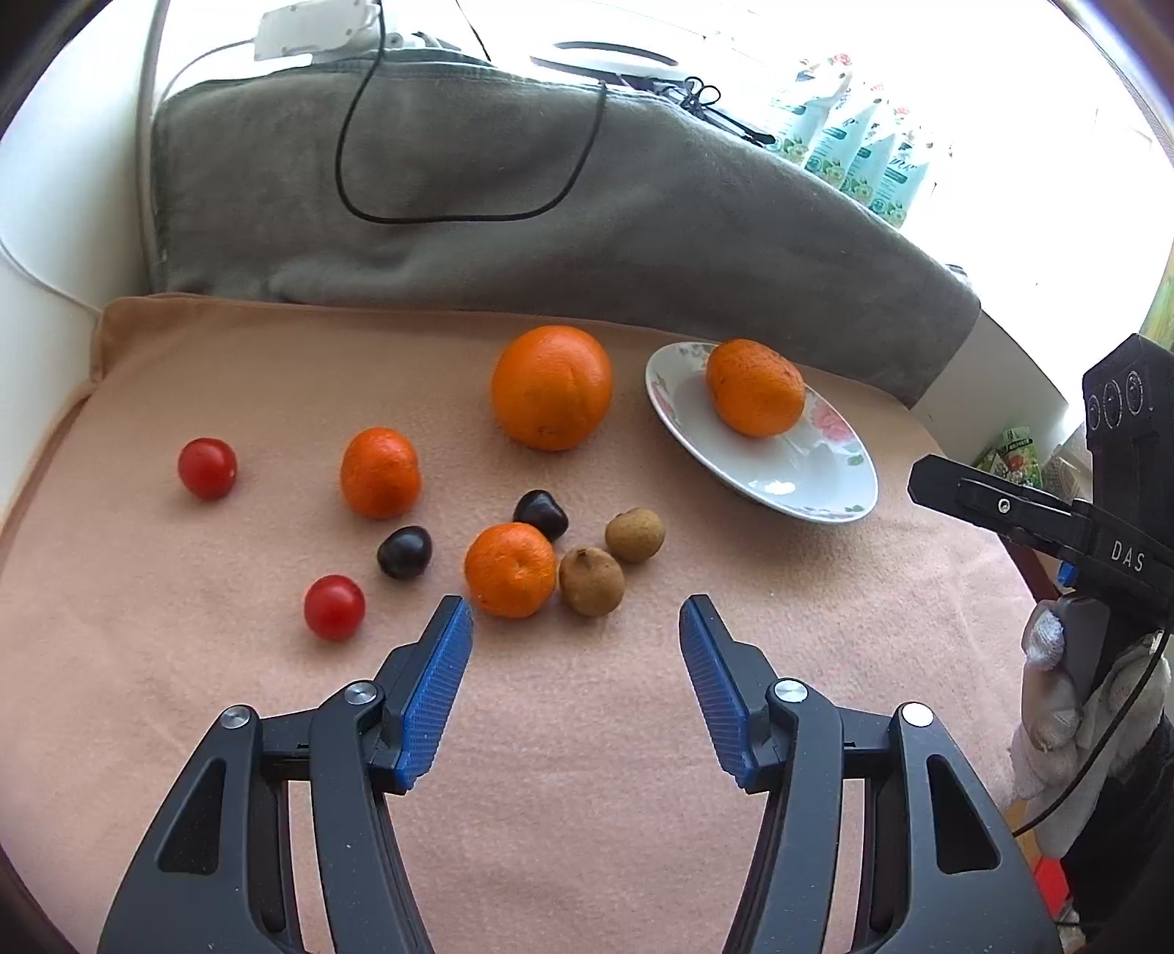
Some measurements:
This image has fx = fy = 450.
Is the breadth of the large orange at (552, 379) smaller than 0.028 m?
Nope
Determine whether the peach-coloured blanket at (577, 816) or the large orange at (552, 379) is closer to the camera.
The peach-coloured blanket
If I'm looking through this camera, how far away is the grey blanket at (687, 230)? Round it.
0.27 m
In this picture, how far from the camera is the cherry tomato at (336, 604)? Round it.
0.14 m
